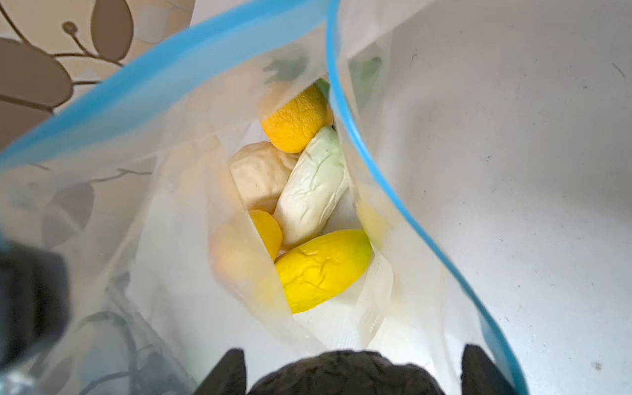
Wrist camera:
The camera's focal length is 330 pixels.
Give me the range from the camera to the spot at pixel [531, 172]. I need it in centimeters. 20.8 cm
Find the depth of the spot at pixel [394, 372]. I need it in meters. 0.083 m
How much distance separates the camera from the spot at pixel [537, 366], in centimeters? 19.9 cm
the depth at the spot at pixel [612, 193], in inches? 7.0 in
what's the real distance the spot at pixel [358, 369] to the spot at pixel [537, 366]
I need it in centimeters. 18.1 cm
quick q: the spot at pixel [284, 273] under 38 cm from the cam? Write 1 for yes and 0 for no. 1
